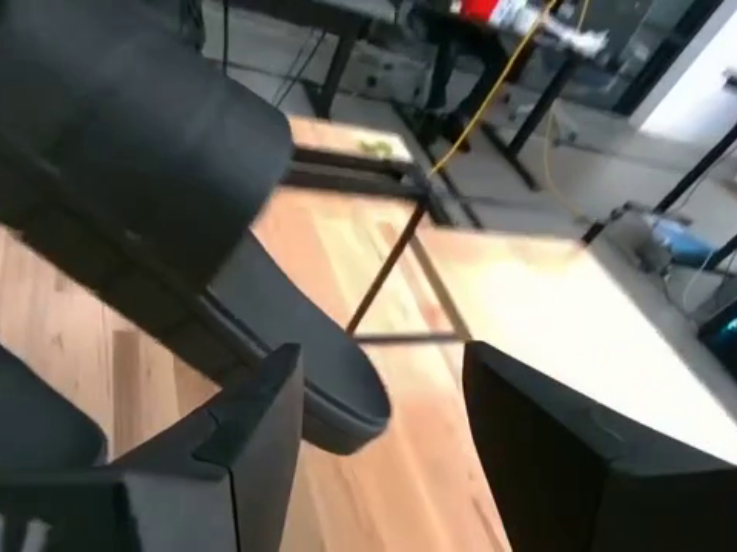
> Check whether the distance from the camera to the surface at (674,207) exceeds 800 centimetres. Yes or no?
No
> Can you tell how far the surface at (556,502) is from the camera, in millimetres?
Approximately 71 millimetres
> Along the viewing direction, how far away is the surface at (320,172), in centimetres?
Approximately 64.7 centimetres
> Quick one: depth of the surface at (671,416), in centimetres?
Approximately 34.5 centimetres
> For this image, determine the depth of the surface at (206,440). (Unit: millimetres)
Approximately 62 millimetres
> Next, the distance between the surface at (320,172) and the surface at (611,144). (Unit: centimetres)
Approximately 438.4 centimetres
